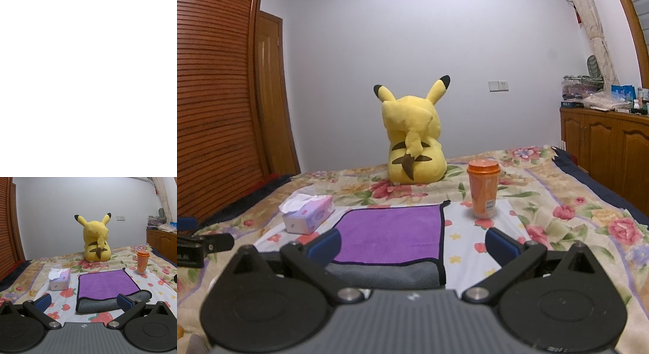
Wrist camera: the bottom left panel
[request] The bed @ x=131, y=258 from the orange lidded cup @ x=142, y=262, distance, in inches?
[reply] Around 14.0 inches.
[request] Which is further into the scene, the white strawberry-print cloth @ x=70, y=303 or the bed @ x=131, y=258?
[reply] The bed is farther.
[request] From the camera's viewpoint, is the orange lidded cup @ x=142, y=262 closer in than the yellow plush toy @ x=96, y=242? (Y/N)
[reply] Y
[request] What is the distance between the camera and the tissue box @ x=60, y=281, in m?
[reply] That's 0.470 meters.
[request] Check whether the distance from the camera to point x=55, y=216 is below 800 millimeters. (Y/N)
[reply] N
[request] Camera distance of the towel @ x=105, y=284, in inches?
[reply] 19.8 inches, roughly.
